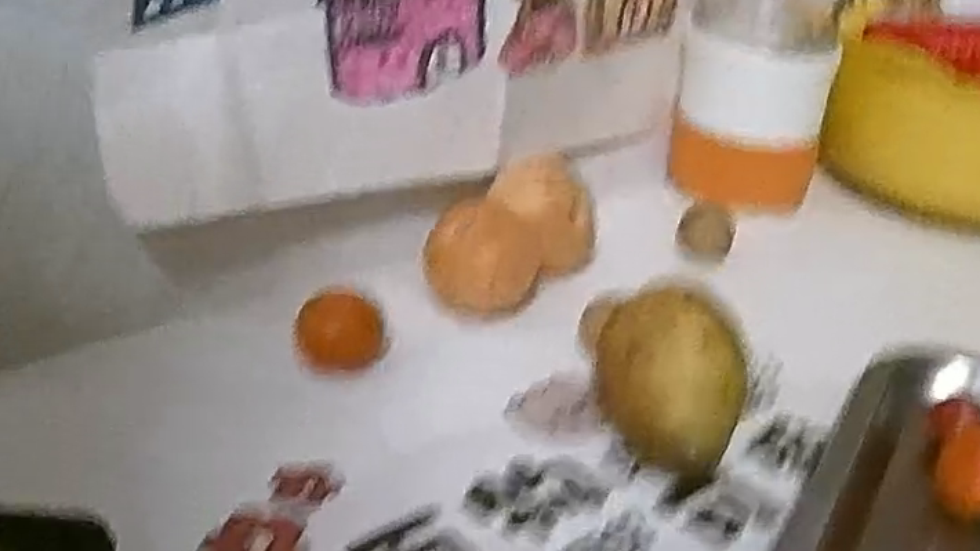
Question: Pushing the small orange at 341,327 leftward: does that bring it nearer the image centre?
Answer: No

Question: Which way must the camera pan, right or left, for the small orange at 341,327 to arrive at the middle of the frame?
Answer: Left

